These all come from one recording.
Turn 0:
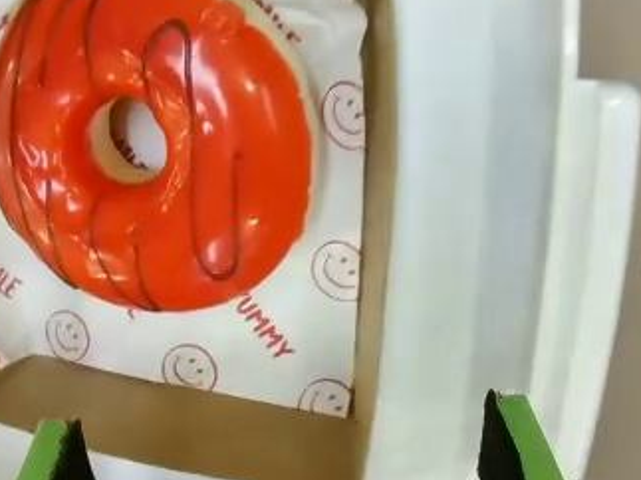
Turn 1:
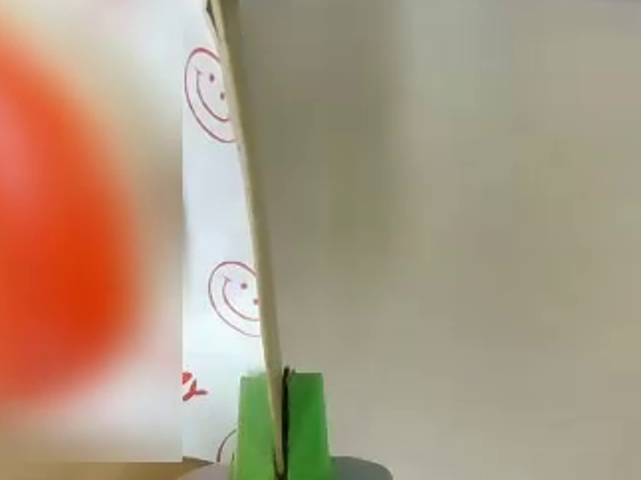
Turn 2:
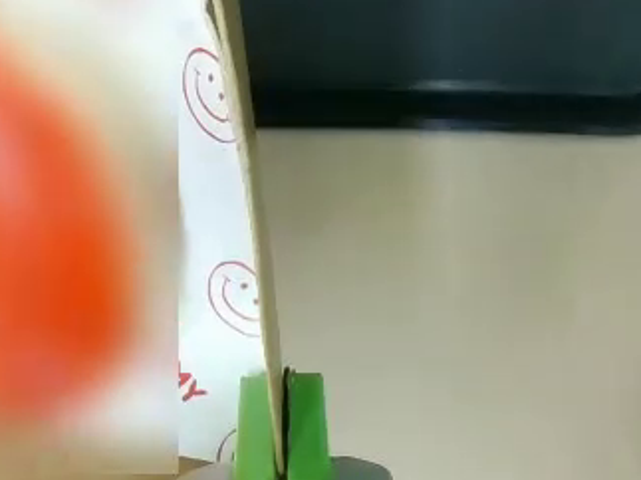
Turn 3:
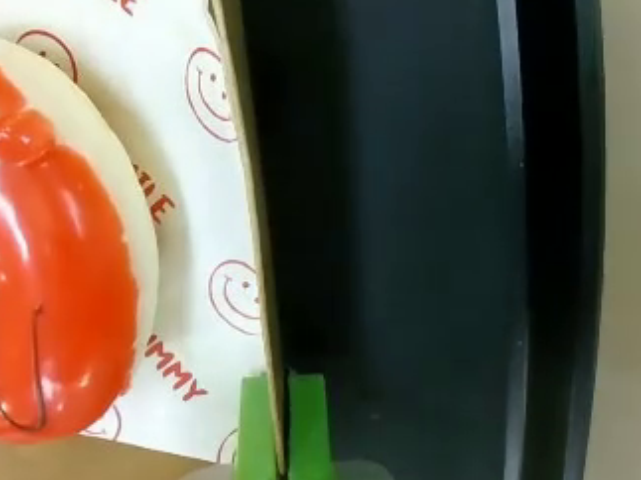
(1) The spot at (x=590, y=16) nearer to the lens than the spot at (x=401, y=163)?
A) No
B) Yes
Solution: B) Yes
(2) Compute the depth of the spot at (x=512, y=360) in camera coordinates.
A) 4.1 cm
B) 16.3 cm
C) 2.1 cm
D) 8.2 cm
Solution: B) 16.3 cm
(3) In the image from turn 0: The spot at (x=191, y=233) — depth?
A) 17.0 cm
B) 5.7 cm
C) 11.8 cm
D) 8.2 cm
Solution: A) 17.0 cm
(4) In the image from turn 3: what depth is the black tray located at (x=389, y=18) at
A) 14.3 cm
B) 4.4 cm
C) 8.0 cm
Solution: A) 14.3 cm
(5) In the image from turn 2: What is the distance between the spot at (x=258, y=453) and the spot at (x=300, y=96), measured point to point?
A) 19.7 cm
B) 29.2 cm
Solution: A) 19.7 cm
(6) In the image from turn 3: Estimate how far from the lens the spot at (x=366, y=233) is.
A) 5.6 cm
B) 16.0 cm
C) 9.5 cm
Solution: B) 16.0 cm
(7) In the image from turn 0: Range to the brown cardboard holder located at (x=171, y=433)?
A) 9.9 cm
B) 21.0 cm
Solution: B) 21.0 cm
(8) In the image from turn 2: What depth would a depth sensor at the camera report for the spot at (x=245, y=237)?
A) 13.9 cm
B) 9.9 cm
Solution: A) 13.9 cm
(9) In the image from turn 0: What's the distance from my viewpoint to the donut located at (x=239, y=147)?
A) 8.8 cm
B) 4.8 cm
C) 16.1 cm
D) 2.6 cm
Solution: C) 16.1 cm
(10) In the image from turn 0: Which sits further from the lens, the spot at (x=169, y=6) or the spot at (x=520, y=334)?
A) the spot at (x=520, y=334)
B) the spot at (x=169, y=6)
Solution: A) the spot at (x=520, y=334)
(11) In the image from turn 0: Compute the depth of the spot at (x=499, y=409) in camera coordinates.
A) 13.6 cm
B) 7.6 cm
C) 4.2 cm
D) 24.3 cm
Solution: A) 13.6 cm
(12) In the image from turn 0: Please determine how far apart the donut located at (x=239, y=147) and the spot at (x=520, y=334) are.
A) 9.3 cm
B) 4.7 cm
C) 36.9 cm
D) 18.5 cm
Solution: A) 9.3 cm
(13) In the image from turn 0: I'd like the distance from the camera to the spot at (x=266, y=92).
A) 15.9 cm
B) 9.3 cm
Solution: A) 15.9 cm
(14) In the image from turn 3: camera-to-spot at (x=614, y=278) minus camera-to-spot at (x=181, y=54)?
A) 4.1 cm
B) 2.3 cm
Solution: B) 2.3 cm
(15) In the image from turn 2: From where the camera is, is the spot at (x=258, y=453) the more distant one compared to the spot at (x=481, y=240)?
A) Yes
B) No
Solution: B) No
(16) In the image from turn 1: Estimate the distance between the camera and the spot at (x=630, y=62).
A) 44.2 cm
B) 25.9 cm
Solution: B) 25.9 cm
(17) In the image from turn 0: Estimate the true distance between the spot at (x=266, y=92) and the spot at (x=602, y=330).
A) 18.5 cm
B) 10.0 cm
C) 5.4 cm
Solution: B) 10.0 cm
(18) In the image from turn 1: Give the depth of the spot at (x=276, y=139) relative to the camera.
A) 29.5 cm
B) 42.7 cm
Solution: A) 29.5 cm
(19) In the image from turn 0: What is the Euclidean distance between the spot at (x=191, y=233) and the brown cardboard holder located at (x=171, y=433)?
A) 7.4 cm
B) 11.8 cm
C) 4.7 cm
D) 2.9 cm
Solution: A) 7.4 cm
